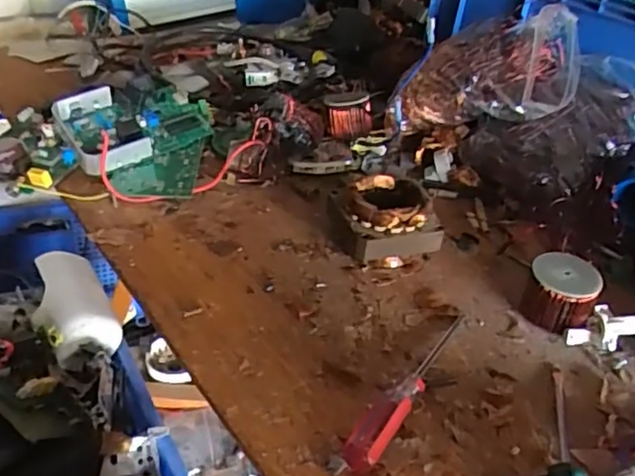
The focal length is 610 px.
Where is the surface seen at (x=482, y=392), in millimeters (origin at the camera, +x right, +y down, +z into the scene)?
(114, 107, 421)

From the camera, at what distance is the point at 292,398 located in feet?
1.327

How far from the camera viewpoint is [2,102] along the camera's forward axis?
74.8cm

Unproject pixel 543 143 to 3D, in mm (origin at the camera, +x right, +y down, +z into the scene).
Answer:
(228, -95, 616)

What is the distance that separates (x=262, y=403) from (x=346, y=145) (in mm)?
377

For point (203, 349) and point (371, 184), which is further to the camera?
point (371, 184)

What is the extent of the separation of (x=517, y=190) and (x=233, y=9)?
2.909ft

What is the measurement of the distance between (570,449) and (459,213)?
28.2 centimetres

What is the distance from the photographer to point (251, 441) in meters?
0.375

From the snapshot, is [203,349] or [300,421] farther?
[203,349]

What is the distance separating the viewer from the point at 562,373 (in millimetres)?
446

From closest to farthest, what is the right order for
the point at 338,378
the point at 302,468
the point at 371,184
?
1. the point at 302,468
2. the point at 338,378
3. the point at 371,184

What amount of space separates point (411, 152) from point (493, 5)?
0.245 m

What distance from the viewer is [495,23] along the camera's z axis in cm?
64.8

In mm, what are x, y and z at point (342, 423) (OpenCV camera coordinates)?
(16, 118, 389)

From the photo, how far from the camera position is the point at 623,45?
674mm

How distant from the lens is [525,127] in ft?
2.042

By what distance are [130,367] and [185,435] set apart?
41.3cm

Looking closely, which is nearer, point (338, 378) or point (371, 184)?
point (338, 378)

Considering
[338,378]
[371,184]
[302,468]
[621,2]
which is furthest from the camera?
[621,2]

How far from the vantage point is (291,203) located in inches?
23.81

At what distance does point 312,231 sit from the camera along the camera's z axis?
1.853ft

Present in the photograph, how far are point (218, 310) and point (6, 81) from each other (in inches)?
20.20
